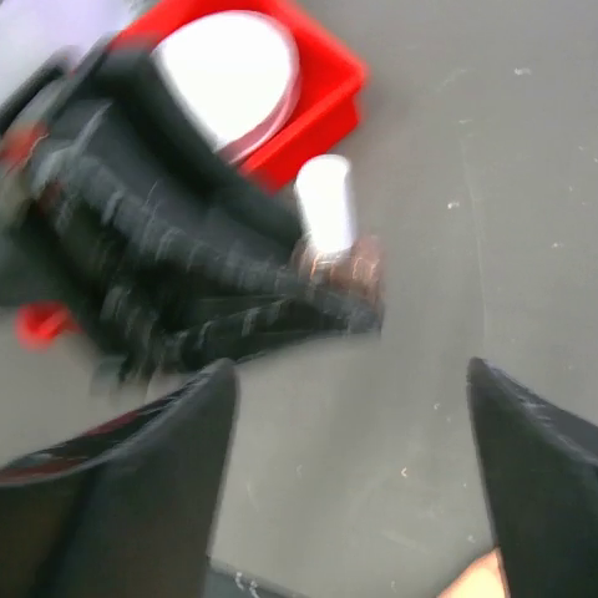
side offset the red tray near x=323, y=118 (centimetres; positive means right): -4.0
